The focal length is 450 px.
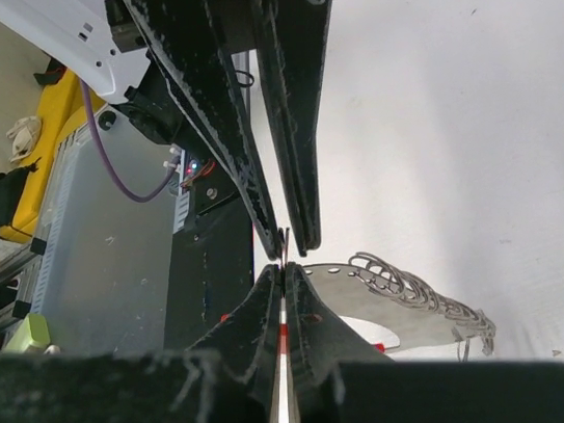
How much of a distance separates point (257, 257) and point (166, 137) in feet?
0.656

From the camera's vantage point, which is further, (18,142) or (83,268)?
(18,142)

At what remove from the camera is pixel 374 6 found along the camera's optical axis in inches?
19.88

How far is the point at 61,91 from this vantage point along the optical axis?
8.770ft

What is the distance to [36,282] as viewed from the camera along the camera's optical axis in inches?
31.01

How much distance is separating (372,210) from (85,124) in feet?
2.608

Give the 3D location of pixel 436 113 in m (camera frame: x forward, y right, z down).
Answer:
(0.388, 0.134, -0.084)

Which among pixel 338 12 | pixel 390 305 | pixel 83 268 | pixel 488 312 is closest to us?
pixel 390 305

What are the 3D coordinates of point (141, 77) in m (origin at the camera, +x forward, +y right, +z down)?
(0.490, -0.152, -0.145)

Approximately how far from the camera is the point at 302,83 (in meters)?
0.121

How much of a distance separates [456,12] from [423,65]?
0.060 meters

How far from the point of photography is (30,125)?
8.641 feet

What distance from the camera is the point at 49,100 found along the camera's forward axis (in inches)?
108.74

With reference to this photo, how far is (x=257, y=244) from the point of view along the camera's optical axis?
1.523 ft

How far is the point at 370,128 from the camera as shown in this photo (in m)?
0.431

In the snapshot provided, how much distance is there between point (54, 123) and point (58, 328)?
2.210m

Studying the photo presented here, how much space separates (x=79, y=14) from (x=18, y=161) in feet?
8.376

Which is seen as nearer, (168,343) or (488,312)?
(488,312)

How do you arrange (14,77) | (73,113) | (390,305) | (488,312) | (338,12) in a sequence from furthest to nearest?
1. (14,77)
2. (73,113)
3. (338,12)
4. (488,312)
5. (390,305)

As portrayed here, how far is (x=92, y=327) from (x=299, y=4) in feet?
1.954

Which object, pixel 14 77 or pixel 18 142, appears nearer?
pixel 18 142

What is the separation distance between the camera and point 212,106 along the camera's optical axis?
0.120m

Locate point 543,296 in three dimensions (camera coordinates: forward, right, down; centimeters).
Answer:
(27.5, 16.3, 5.3)
